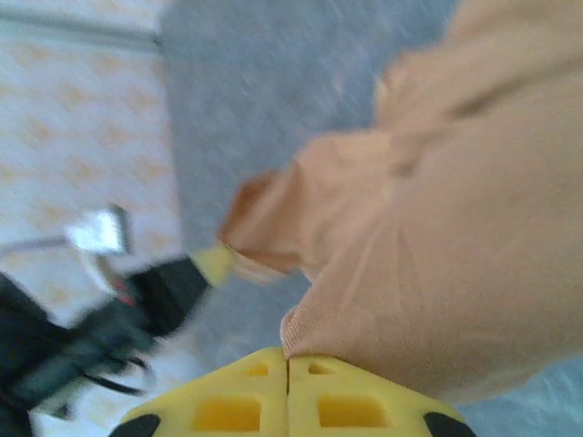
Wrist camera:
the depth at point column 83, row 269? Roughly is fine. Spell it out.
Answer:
seventy-five centimetres
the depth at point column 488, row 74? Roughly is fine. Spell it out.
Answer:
twenty-seven centimetres
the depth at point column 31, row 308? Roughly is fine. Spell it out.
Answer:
thirty-three centimetres
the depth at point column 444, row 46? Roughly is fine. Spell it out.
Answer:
thirty centimetres
